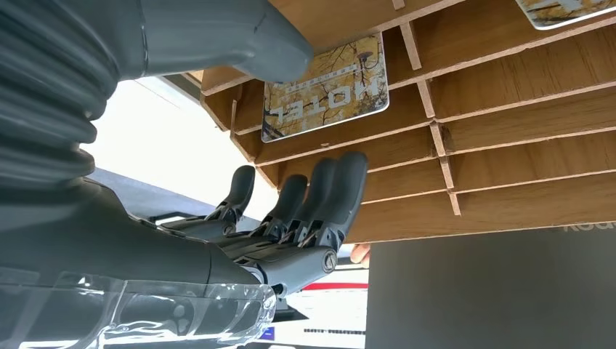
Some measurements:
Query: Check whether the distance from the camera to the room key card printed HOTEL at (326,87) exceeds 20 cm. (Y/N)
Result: N
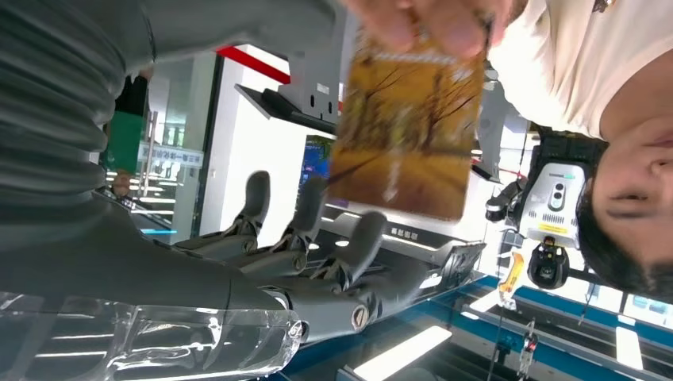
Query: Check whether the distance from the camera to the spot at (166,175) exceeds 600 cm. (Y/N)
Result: N
